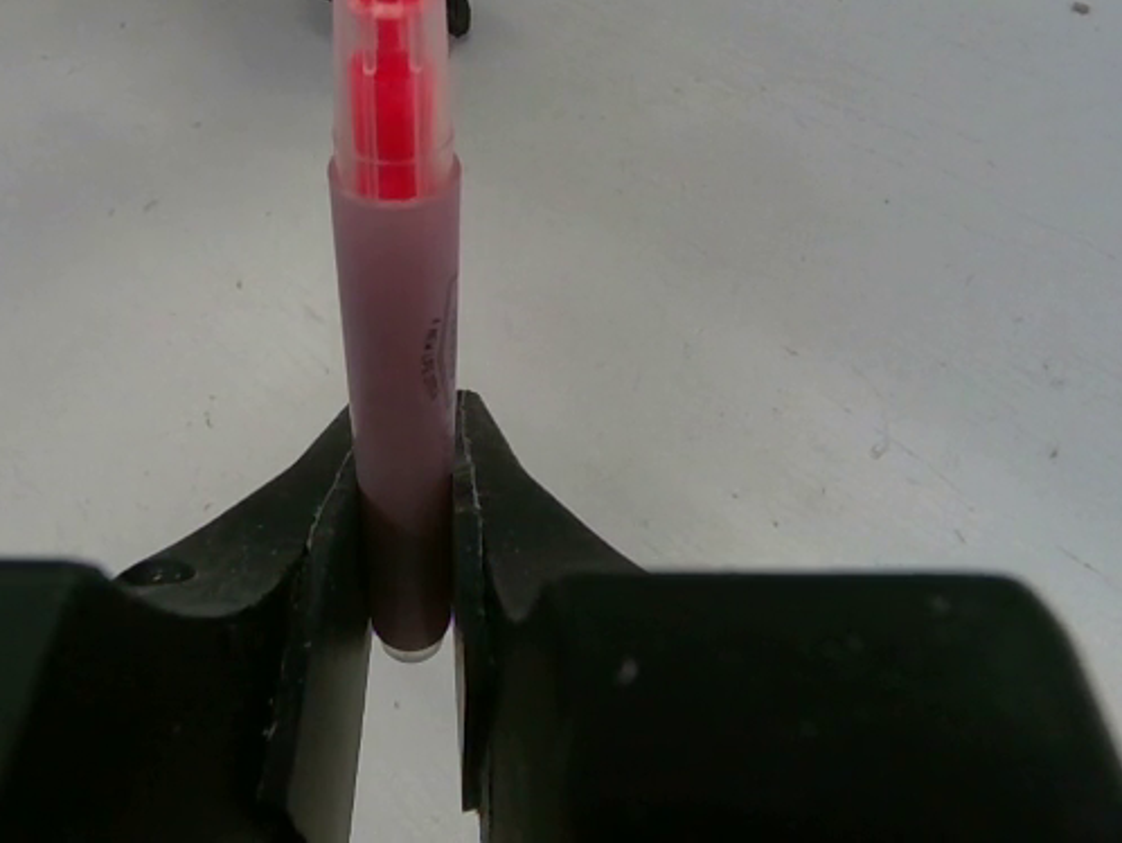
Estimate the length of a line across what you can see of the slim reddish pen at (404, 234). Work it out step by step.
Real size ≈ 1.1 cm
Edges: (334, 234), (458, 234)
Apparent size = 458 − 334 = 124 px
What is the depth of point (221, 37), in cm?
42.7
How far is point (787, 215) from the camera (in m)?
0.31
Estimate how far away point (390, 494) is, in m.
0.10
